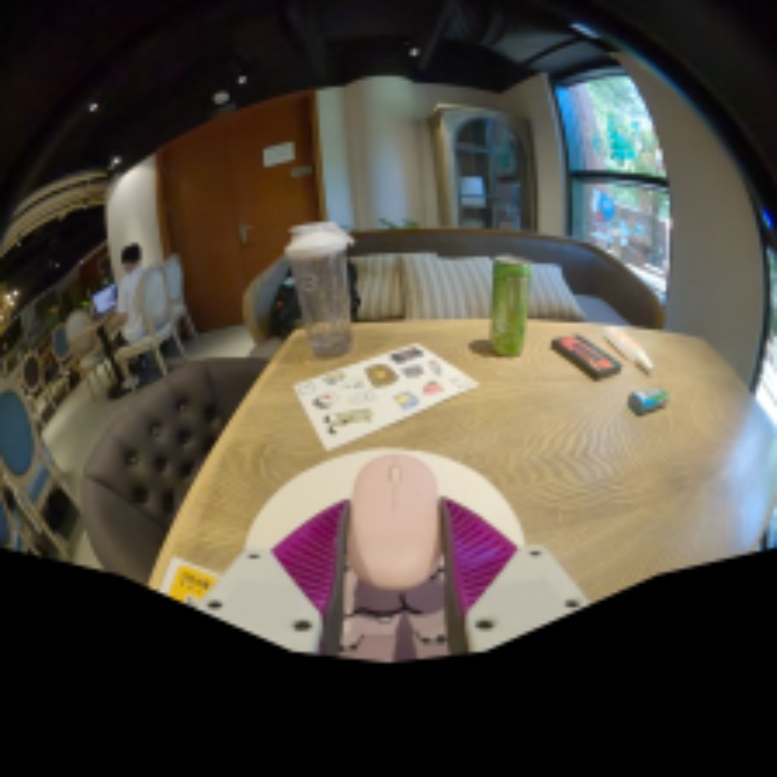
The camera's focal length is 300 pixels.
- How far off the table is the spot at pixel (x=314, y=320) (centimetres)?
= 7.0
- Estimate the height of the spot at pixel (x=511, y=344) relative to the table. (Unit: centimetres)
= 2.0
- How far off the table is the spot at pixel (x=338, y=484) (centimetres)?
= 0.0
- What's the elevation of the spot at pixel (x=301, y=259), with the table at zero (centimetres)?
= 16.9
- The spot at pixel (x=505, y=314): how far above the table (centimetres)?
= 6.9
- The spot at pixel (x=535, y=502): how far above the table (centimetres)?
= 0.0
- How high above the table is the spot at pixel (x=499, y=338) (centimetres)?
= 2.8
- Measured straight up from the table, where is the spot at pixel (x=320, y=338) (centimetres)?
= 3.8
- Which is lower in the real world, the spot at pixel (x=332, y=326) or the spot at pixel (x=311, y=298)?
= spot at pixel (x=332, y=326)
